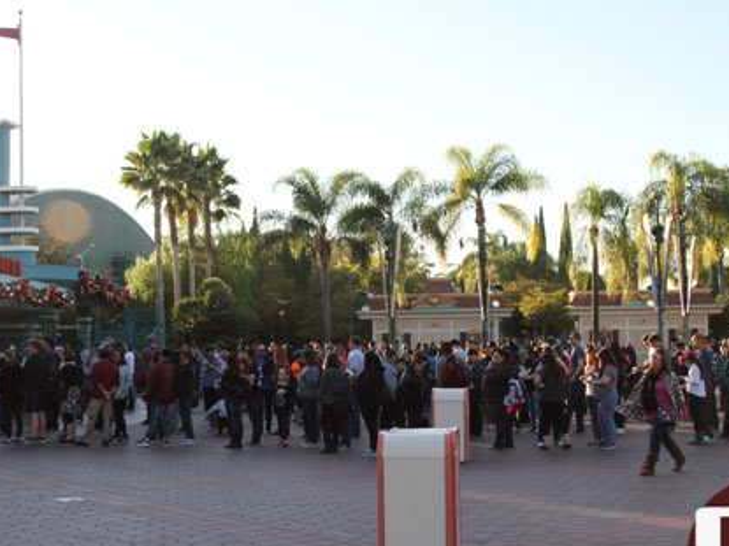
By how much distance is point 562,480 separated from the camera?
12.7 m

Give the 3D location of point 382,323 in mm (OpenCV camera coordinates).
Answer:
(1051, 3071, 61353)

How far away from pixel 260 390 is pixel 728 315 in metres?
56.6

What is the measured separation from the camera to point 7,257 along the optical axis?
3192 cm

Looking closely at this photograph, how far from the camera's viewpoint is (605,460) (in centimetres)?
1484

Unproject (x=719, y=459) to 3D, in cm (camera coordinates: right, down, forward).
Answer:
(504, 265, 1465)

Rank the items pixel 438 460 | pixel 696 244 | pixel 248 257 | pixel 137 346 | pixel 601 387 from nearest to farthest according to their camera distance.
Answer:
pixel 438 460 → pixel 601 387 → pixel 137 346 → pixel 696 244 → pixel 248 257

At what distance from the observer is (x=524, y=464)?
47.8 ft

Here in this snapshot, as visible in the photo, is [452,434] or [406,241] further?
[406,241]

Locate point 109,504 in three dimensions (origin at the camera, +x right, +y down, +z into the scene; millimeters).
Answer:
(-2741, 2496, 10801)

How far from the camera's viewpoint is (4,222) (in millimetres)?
33299

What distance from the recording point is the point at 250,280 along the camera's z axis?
60152 millimetres

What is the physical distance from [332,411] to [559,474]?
4.18 metres

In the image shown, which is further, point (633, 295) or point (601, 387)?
point (633, 295)

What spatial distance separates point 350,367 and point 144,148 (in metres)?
28.2

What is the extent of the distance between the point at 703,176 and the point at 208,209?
23.4m

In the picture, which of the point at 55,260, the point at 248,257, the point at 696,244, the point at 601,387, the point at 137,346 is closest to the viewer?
the point at 601,387

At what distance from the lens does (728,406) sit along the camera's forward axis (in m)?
17.9

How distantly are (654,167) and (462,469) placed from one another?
28525 millimetres

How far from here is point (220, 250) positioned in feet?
204

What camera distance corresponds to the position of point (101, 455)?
16.0 metres

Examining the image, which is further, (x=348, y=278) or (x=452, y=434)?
(x=348, y=278)

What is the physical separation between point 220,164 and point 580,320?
2550 centimetres
